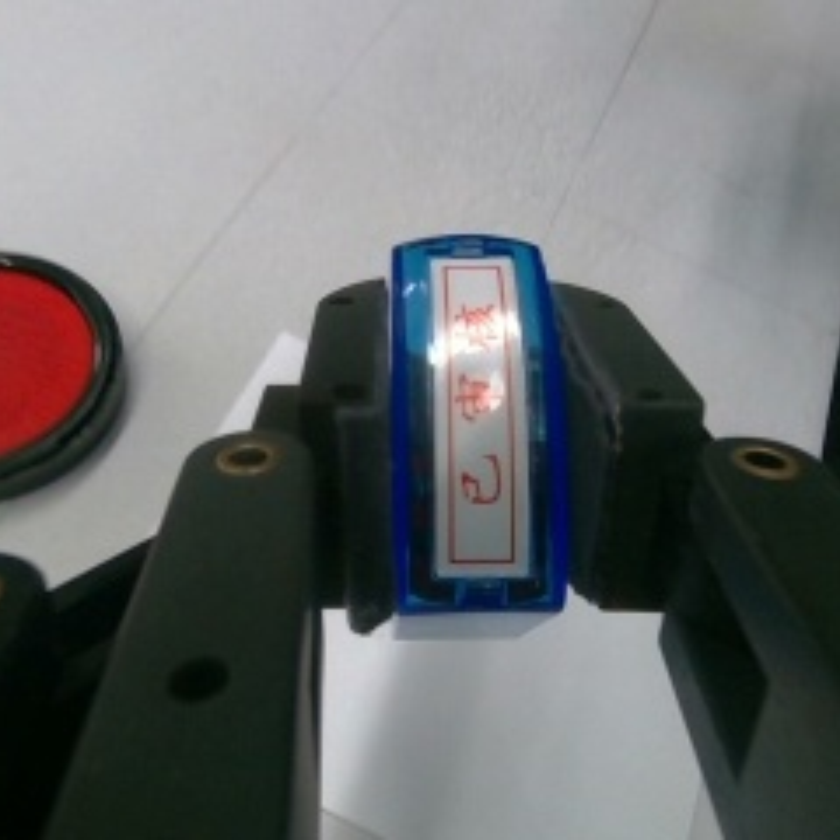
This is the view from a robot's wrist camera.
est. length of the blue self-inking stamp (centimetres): 4.4
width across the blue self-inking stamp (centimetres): 1.9
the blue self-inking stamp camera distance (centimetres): 8.4
